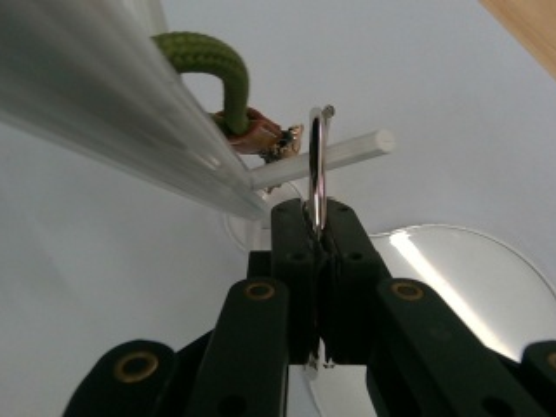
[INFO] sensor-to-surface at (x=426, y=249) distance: 10.0 inches.
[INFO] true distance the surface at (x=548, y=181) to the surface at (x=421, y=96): 4.1 inches.
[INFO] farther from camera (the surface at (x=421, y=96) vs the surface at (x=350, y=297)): The surface at (x=421, y=96).
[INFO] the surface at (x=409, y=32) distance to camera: 10.8 inches.
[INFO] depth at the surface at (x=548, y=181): 10.1 inches.
